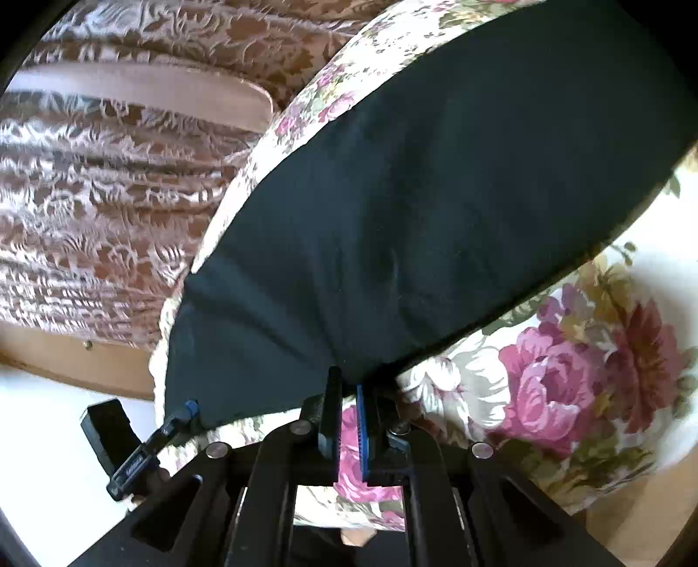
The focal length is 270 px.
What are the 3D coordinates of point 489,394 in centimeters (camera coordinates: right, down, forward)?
(5.6, 3.6, 9.0)

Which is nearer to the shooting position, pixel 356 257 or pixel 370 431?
pixel 370 431

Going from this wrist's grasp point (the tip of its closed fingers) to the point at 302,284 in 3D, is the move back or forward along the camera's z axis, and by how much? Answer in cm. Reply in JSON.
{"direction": "forward", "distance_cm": 4.3}

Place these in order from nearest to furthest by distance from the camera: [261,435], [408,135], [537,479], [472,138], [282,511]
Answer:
[282,511]
[537,479]
[472,138]
[408,135]
[261,435]

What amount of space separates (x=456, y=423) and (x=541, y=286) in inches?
2.54

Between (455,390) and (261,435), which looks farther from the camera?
(261,435)

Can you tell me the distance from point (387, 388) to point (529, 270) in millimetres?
75

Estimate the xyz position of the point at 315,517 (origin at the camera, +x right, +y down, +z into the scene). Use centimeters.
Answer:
(-2.2, 15.6, 14.9)

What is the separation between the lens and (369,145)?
0.143 metres

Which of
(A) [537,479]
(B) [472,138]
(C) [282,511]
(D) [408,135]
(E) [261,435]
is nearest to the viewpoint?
(C) [282,511]

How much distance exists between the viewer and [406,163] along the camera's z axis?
124 mm

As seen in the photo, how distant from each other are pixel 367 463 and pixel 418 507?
0.98 inches

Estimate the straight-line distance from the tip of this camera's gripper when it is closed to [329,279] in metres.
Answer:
0.057

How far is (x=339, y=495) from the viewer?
0.133 m

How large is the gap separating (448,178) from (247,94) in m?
0.446

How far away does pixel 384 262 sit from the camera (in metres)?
0.127

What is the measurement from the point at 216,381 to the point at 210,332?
0.188ft

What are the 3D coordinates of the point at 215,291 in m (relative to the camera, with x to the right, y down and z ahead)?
(-0.147, -0.013, 0.279)

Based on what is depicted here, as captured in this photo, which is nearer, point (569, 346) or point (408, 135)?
point (569, 346)

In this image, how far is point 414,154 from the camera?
12.1 centimetres

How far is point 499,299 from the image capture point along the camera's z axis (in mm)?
91

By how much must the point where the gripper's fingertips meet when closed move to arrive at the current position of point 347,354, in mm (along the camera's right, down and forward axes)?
(-1, -10, 6)

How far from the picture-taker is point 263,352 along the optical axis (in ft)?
0.648

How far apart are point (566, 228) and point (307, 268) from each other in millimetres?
146

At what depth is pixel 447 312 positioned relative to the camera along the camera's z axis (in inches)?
4.03

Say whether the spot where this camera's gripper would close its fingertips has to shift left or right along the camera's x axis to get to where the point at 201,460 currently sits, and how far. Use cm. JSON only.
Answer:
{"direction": "left", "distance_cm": 4.4}

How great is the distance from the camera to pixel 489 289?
0.302 ft
